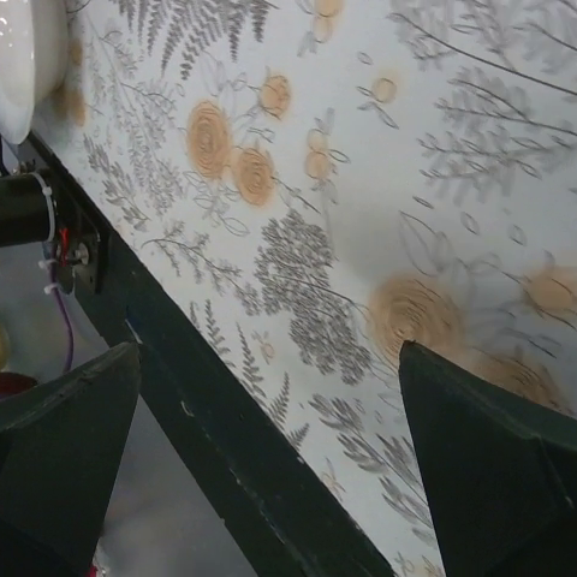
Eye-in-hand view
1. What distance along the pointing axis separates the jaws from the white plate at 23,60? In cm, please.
Approximately 24.7 centimeters.
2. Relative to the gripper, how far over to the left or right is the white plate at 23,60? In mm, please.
I'd say 172 millimeters left.
